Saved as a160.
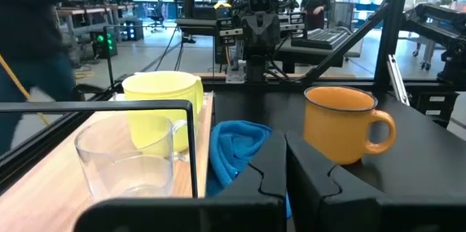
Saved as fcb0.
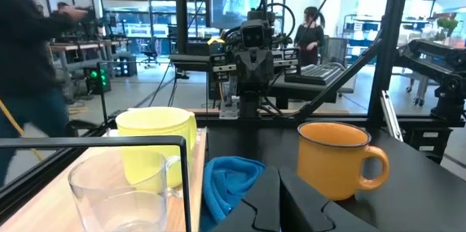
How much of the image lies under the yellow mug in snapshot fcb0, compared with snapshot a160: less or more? Less.
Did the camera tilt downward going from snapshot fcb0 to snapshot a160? Yes.
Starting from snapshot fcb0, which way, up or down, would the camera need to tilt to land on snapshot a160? Down.
